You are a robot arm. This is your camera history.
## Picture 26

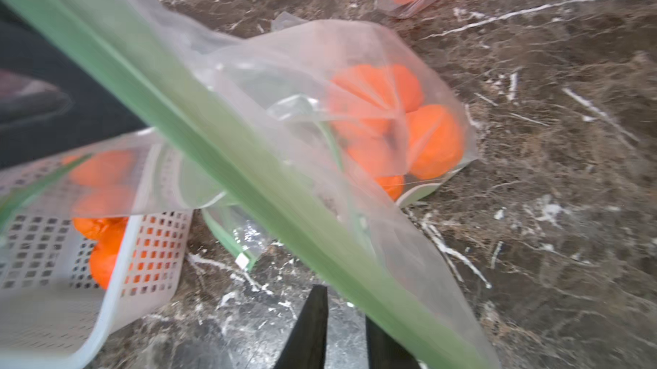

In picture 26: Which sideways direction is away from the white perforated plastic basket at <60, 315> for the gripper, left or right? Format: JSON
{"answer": "right"}

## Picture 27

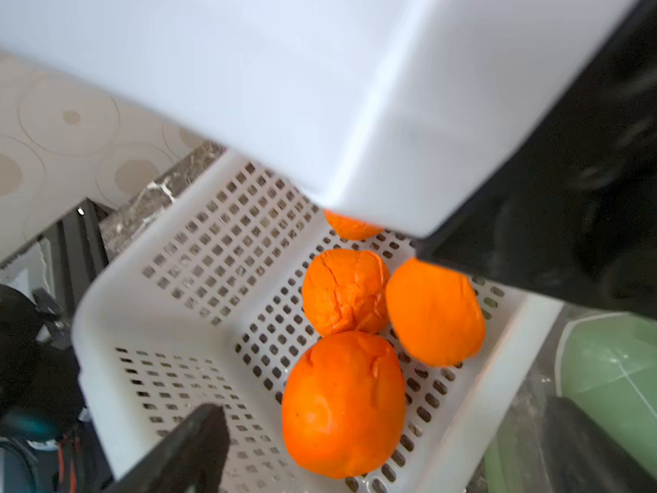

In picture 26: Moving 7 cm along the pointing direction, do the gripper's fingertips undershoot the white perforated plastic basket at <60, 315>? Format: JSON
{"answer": true}

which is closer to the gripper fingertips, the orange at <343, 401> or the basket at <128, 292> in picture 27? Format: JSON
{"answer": "orange"}

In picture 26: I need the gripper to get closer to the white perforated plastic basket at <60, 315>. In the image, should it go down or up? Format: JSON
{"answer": "down"}

